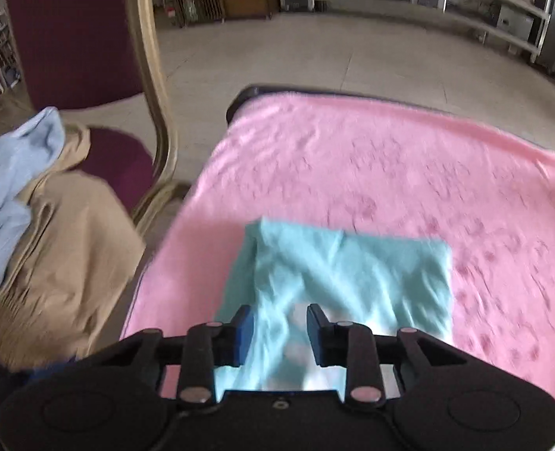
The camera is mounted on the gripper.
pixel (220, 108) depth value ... 41 in.
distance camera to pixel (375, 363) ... 3 in.
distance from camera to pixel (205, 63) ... 51 in.
